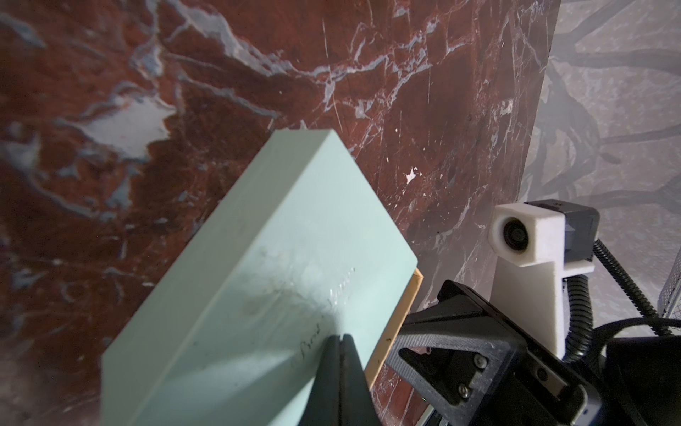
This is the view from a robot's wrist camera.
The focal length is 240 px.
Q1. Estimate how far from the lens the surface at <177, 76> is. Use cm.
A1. 7 cm

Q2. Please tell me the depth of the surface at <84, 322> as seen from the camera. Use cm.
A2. 7 cm

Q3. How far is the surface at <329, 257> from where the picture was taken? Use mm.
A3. 83 mm

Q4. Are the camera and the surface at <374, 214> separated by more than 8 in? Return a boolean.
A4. false

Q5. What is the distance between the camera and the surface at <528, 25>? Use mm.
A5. 294 mm

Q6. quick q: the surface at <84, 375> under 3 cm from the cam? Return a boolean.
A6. false

